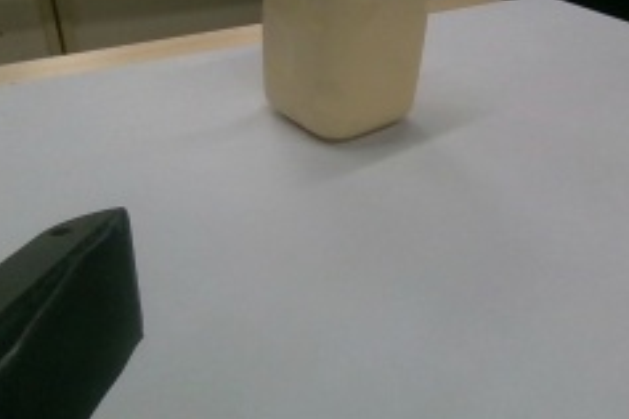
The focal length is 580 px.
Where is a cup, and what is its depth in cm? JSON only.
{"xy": [346, 33], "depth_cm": 31.5}
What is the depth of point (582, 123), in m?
0.413
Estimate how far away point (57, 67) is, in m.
0.481
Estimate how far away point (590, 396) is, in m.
0.213
